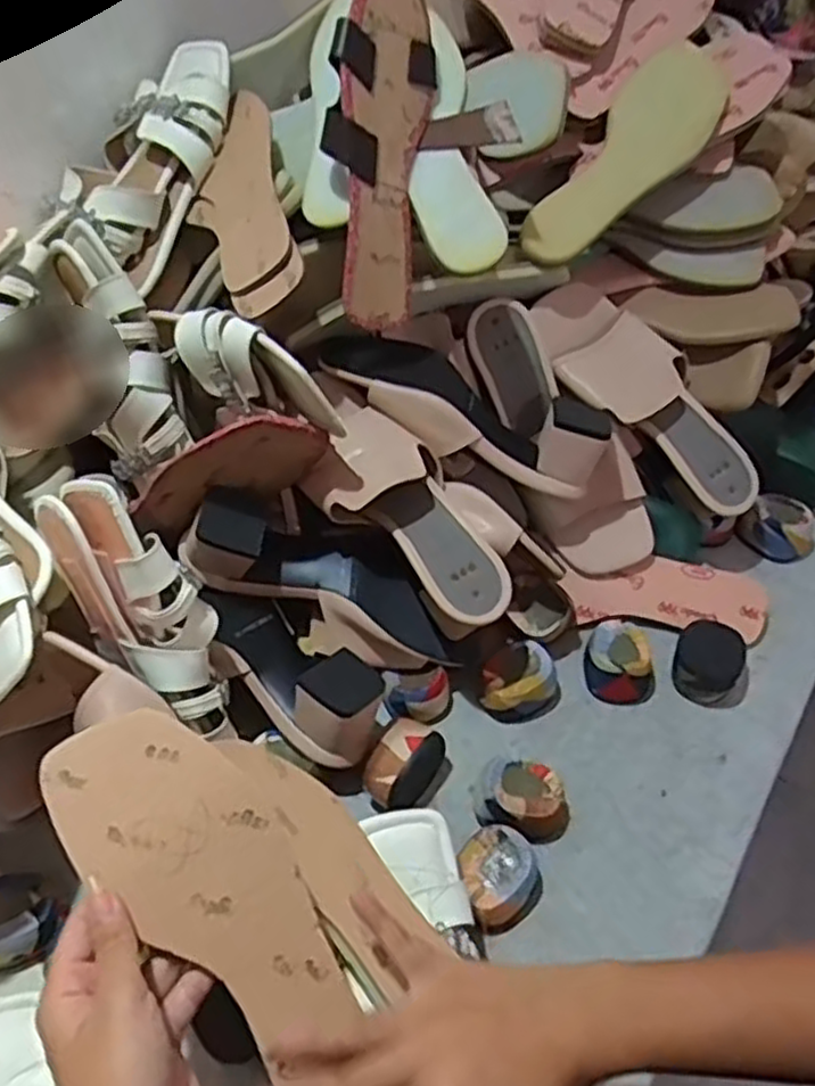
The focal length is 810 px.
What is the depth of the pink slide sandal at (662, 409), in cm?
67.6
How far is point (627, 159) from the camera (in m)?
0.660
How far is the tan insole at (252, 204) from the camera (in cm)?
61.9
